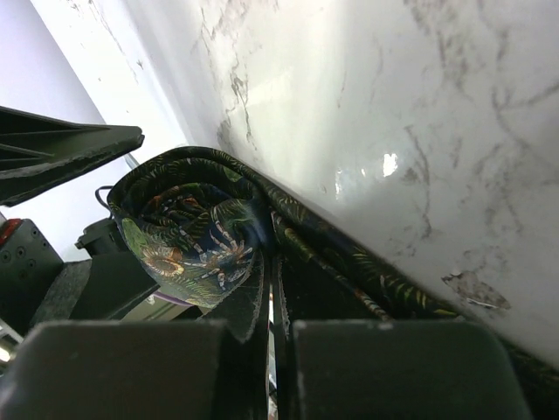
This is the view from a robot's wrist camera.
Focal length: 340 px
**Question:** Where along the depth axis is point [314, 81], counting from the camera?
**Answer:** about 2.8 in

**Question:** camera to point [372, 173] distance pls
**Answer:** about 2.8 in

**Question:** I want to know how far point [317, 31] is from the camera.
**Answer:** about 2.4 in

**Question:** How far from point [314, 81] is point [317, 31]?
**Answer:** about 0.4 in

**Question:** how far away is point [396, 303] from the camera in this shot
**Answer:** about 3.3 in

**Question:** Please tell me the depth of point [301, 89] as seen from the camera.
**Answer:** about 3.0 in

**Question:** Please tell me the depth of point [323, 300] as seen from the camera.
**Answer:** about 3.6 in

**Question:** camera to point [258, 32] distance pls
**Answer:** about 3.0 in

